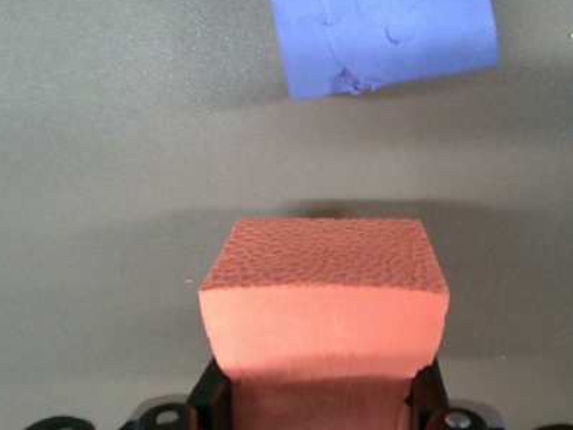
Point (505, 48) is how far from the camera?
20.2 centimeters.

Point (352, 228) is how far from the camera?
17.2 centimeters.

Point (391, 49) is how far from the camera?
15.1 centimeters.

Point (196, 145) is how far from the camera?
22.6 centimeters.

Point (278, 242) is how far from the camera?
16.1 centimeters.

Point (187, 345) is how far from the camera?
24.8 centimeters.

